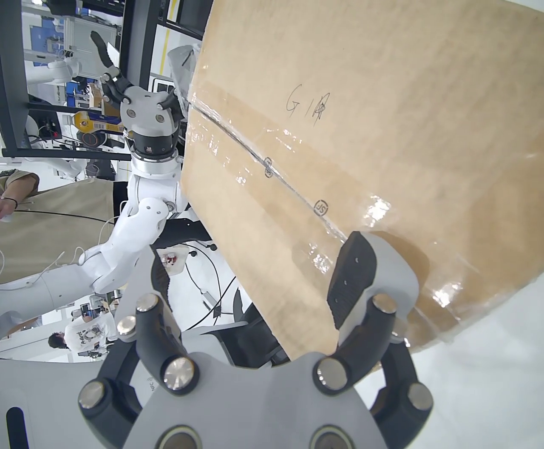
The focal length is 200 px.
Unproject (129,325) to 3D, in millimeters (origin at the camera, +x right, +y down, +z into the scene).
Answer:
(-51, 36, 72)

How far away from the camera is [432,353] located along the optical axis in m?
0.232

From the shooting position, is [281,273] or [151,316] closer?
[151,316]

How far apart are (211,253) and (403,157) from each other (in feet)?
5.139

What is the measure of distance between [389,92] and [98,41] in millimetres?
335

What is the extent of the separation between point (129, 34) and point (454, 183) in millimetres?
1000

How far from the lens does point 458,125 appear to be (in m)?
0.086

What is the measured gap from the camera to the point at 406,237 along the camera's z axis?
0.106 metres

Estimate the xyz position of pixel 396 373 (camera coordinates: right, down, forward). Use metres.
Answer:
(0.043, 0.050, 0.066)

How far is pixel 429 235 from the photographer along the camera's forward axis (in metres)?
0.099

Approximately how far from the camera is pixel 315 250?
14.7 cm

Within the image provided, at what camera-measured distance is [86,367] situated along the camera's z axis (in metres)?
0.368

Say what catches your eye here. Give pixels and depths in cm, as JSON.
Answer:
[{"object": "box", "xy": [383, 140], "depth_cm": 11.0}]

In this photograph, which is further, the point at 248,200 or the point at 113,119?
the point at 113,119

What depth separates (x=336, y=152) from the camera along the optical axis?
0.130 metres

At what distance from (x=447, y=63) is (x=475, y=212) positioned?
2.78 inches

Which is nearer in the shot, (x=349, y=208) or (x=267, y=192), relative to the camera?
(x=349, y=208)

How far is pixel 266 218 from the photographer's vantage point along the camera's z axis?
0.178 meters
